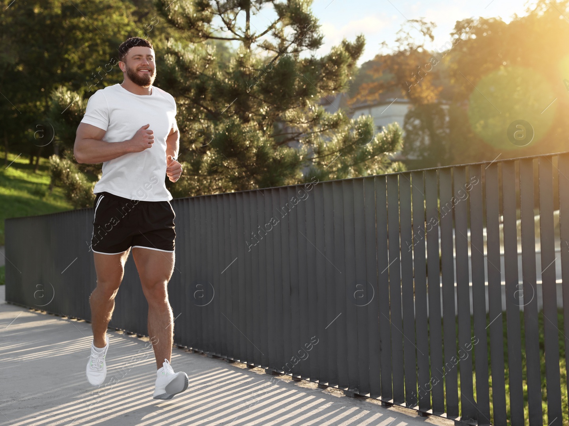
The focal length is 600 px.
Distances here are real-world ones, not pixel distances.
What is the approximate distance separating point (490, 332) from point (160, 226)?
1.84 m

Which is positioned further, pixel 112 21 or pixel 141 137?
pixel 112 21

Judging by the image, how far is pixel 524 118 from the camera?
29.2 m

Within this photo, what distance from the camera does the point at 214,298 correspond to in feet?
16.1

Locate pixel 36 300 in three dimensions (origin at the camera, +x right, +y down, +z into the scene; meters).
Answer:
(-3.51, 1.24, 8.44)

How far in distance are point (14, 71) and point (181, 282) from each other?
28086 mm

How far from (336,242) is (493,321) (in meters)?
1.17

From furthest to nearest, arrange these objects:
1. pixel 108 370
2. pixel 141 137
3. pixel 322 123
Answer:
pixel 322 123, pixel 108 370, pixel 141 137

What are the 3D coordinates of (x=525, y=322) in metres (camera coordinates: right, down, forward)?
(1.14, 0.52, 2.84)

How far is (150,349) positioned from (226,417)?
209 centimetres

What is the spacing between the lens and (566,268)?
2.73m

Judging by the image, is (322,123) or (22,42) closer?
(322,123)

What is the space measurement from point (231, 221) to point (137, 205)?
1.45 metres

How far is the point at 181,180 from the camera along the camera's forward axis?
11449 mm

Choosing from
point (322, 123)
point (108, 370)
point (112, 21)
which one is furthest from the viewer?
point (112, 21)

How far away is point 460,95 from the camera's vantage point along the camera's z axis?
3344 centimetres

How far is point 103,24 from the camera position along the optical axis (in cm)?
2542

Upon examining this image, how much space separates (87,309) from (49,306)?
1.41 meters

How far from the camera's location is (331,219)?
12.6 feet

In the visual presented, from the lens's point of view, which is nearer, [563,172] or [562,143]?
[563,172]

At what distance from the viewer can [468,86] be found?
32.5 meters

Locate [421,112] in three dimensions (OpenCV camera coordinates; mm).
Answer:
(9232, -6784, 40341)

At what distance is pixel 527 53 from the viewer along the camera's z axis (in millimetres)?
28700
